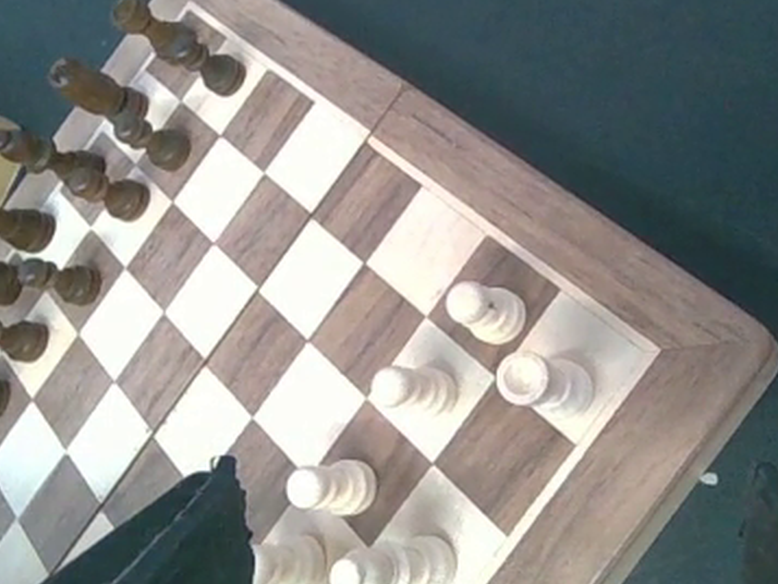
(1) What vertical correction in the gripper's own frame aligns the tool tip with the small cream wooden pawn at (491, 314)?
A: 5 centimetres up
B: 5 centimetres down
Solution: B
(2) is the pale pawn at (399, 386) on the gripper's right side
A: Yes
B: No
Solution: B
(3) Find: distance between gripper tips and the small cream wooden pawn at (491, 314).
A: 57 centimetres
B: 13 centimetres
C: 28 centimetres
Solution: B
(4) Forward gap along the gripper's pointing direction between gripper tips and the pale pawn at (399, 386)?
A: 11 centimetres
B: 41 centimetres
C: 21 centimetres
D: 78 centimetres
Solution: A
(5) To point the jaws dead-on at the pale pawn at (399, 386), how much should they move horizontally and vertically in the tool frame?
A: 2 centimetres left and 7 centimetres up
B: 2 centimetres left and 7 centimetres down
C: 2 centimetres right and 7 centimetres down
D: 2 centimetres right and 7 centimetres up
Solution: B
